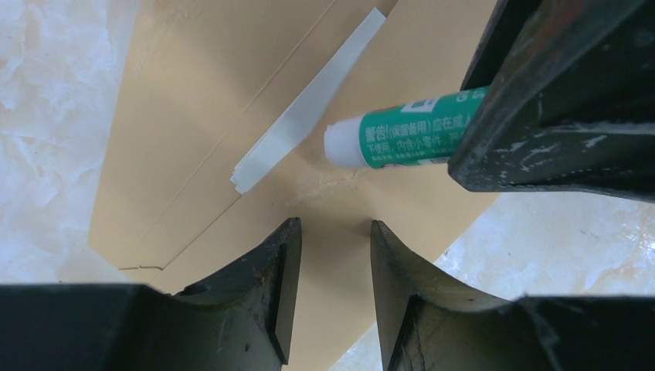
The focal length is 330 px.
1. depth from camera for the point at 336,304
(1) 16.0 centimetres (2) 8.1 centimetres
(1)
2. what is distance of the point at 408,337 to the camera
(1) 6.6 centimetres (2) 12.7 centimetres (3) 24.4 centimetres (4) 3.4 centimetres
(1)
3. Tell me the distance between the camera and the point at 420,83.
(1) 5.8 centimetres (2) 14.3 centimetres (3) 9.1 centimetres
(2)
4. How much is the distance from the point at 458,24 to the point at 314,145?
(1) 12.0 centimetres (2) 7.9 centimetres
(2)
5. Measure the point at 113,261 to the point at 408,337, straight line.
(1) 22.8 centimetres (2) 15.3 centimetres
(2)
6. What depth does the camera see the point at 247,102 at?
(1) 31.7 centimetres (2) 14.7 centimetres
(2)
